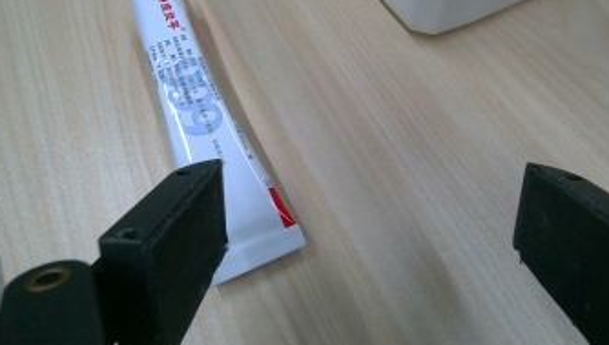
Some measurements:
From the viewpoint of this photo, pixel <261, 247> is 0.127 m away.
The distance separating pixel <31, 192> and the counter @ <420, 161> is roughly 0.141 m.
The white tube @ <197, 117> appears at a camera distance of 0.136 m.
Between the counter @ <420, 161> and pixel <113, 33>, the one that lies farther from the camera is pixel <113, 33>.
Looking through the camera, pixel <59, 196> is about 0.148 m away.
